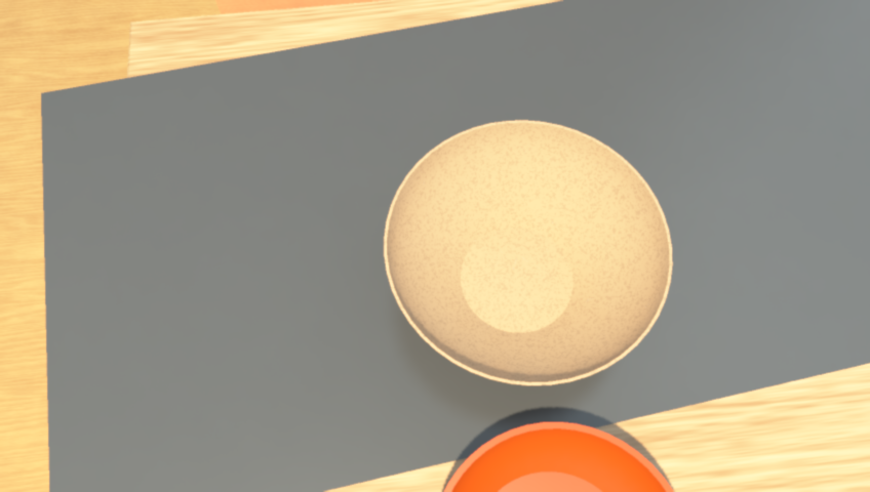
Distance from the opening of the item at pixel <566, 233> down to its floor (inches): 2.3 inches
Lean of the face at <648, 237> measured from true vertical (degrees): 27 deg
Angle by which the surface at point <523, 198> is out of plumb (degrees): 47 deg
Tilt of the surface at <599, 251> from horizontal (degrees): 43 deg
